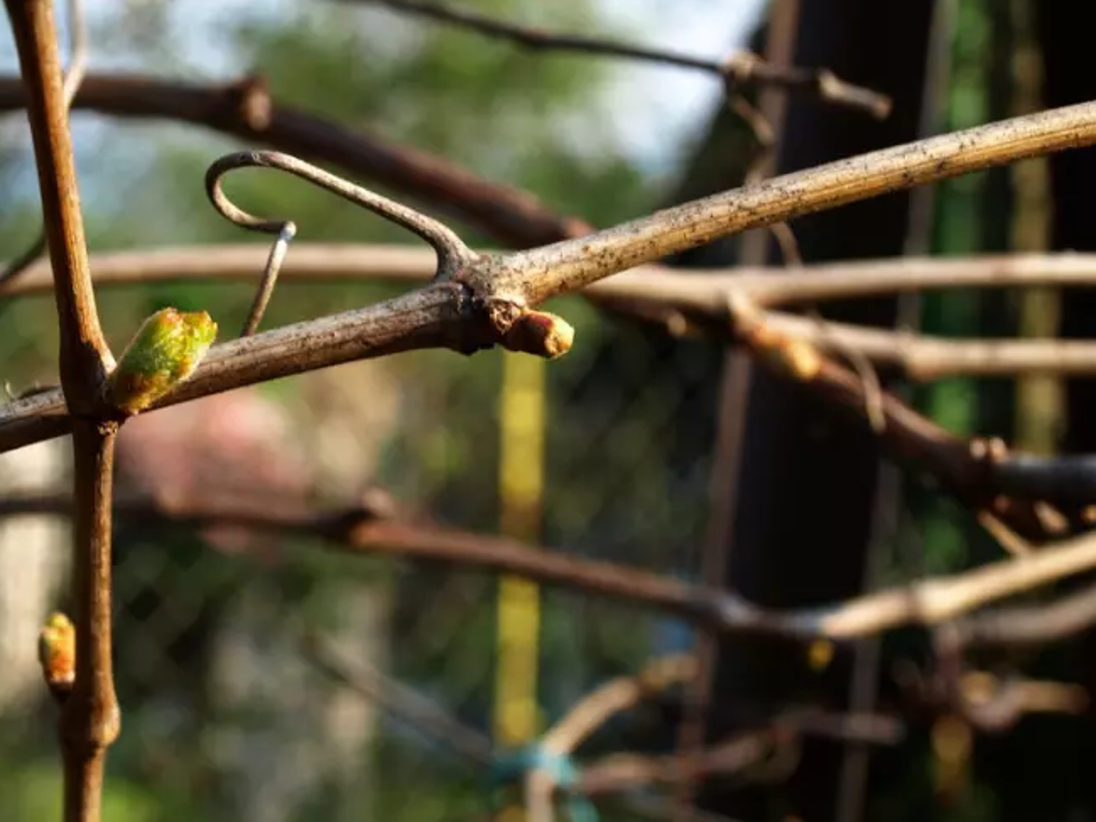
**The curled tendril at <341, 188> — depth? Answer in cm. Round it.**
27 centimetres.

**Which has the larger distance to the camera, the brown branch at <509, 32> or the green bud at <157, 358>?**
The brown branch.

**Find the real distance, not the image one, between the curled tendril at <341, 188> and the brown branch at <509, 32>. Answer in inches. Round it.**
6 inches.

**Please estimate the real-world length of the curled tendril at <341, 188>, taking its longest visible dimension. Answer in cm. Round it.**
3 centimetres.

